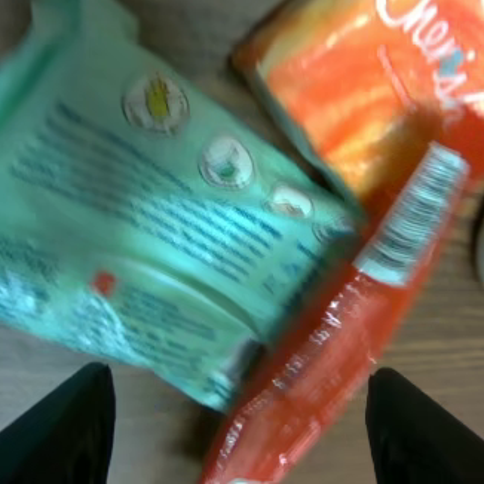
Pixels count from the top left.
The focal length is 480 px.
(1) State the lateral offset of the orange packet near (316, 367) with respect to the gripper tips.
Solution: right by 1.9 centimetres
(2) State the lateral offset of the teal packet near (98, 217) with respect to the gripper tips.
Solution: left by 3.0 centimetres
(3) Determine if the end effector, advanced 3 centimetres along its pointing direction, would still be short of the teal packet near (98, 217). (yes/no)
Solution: no
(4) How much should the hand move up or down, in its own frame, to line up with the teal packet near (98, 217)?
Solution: up by 2.9 centimetres
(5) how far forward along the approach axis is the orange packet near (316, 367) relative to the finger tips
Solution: 2.5 centimetres
